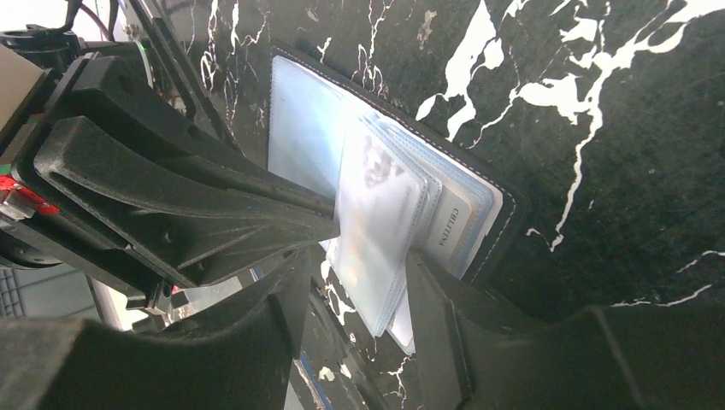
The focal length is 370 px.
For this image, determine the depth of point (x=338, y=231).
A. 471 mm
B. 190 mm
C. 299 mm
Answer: B
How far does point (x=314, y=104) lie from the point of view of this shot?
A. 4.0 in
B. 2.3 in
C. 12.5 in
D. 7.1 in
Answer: D
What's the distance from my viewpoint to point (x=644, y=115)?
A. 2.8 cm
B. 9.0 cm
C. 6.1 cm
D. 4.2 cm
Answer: B
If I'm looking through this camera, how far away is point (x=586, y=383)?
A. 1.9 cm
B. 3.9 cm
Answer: B
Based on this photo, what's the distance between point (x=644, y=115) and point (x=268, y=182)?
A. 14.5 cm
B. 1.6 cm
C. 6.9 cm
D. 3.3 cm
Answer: A
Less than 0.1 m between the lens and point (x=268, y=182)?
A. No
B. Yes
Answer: A
